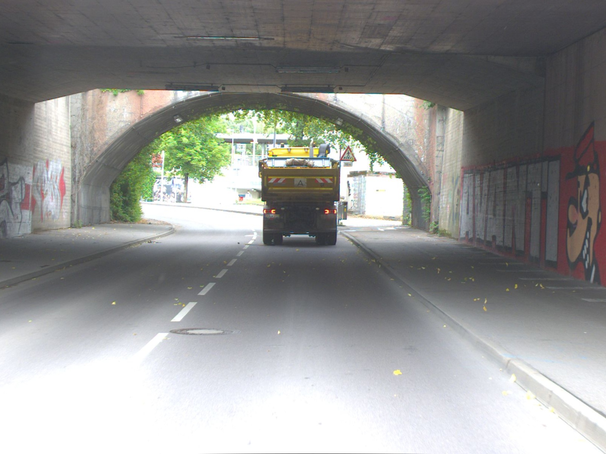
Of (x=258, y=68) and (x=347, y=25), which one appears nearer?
(x=347, y=25)

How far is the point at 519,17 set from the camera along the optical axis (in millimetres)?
22078

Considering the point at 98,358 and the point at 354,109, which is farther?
the point at 354,109

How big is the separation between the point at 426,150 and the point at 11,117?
19.4 m

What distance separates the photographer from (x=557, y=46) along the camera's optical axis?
26.3 meters

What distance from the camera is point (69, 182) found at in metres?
47.7

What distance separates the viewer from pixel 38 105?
133 ft

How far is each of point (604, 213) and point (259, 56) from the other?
31.4ft

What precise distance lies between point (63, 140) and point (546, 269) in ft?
75.0

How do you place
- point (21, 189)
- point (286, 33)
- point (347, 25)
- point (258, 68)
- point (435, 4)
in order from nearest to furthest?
point (435, 4) < point (347, 25) < point (286, 33) < point (258, 68) < point (21, 189)

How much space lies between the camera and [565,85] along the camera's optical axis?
27.8 m

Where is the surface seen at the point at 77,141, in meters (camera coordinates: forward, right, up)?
(49.74, -8.63, 3.25)

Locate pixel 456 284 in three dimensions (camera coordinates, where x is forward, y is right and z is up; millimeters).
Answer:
(23439, 2774, -1034)

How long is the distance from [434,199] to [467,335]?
36.3 metres

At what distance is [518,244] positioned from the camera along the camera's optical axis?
33287 millimetres

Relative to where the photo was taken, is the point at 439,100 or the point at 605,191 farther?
the point at 439,100

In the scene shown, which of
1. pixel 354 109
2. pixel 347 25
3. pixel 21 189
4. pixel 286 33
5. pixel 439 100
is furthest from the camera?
pixel 354 109

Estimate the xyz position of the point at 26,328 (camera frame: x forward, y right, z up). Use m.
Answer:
(15.83, -3.37, -1.23)

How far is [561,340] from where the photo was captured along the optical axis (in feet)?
46.1

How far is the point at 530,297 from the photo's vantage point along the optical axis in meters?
20.5

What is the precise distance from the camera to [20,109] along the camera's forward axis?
125ft

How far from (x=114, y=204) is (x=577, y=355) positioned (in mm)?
46172

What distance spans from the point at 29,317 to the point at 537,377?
830 centimetres
